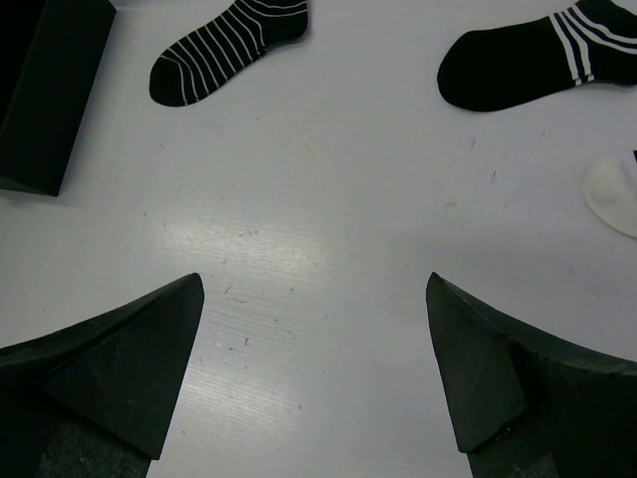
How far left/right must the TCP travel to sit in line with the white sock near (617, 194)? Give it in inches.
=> right: 9.9
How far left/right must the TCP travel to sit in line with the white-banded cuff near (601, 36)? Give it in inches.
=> right: 10.1
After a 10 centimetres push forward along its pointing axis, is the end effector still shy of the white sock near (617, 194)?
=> Yes
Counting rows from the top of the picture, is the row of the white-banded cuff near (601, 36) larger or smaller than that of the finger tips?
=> Smaller
